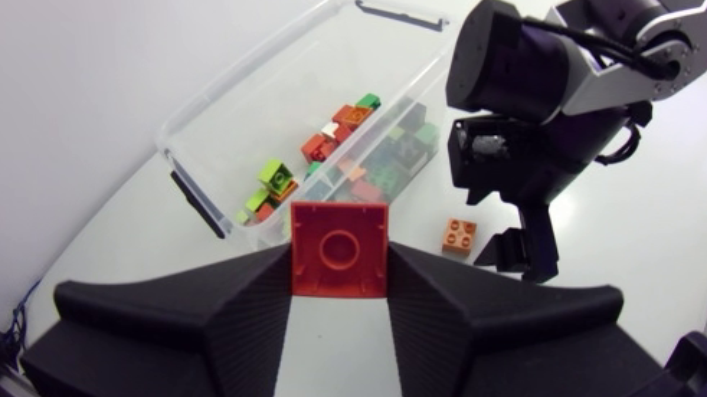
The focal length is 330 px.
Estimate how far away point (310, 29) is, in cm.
36.2
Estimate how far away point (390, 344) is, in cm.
28.6
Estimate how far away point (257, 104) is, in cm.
35.8
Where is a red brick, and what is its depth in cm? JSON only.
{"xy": [340, 246], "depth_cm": 10.5}
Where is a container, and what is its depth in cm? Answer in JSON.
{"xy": [225, 99], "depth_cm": 32.8}
